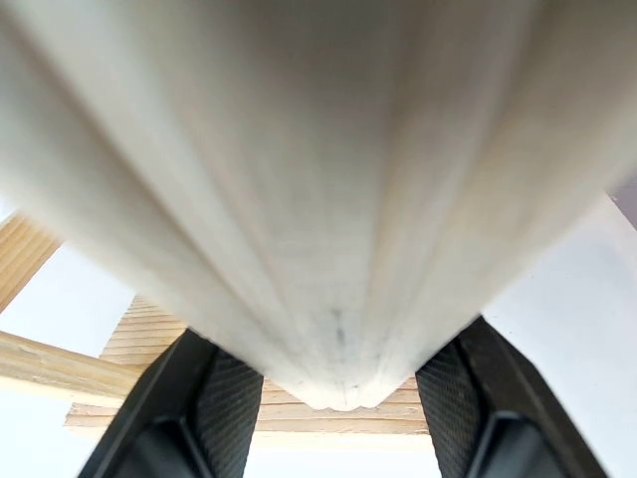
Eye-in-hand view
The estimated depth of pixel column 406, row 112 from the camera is three centimetres.
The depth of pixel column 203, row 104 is three centimetres.
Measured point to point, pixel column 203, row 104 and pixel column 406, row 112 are two centimetres apart.
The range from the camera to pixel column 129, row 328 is twenty-two centimetres.
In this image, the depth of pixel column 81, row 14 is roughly three centimetres.
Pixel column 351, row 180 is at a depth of four centimetres.
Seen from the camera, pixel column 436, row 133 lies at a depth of four centimetres.
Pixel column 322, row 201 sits four centimetres from the camera.
